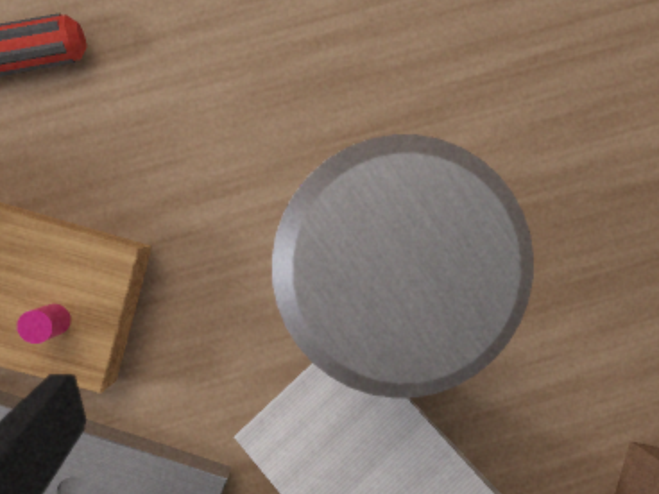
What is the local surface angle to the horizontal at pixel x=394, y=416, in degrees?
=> Approximately 22 degrees.
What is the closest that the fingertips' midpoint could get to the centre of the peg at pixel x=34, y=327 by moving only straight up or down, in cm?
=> Approximately 10 centimeters.
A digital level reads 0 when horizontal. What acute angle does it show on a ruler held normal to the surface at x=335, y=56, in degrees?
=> Approximately 90 degrees.
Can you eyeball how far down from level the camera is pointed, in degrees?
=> Approximately 87 degrees.
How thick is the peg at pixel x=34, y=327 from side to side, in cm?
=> Approximately 1 centimeter.
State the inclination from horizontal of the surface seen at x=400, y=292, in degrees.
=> Approximately 0 degrees.
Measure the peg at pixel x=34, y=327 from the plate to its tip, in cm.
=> Approximately 2 centimeters.
